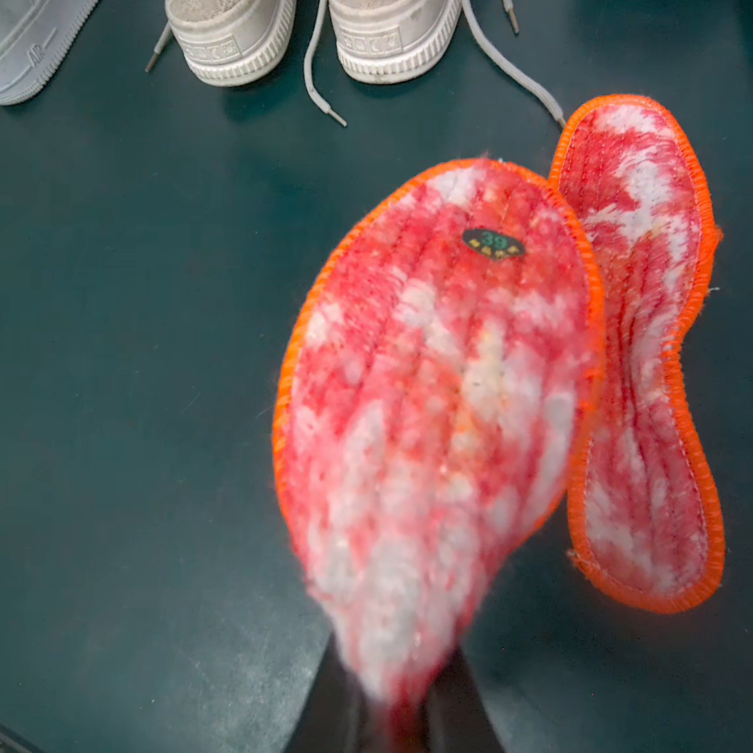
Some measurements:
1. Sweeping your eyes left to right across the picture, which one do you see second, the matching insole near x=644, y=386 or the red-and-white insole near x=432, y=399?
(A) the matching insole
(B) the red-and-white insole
A
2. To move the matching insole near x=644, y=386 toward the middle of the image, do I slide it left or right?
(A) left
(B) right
A
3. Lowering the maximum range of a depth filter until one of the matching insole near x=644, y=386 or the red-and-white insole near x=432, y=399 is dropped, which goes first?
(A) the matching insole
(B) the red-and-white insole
A
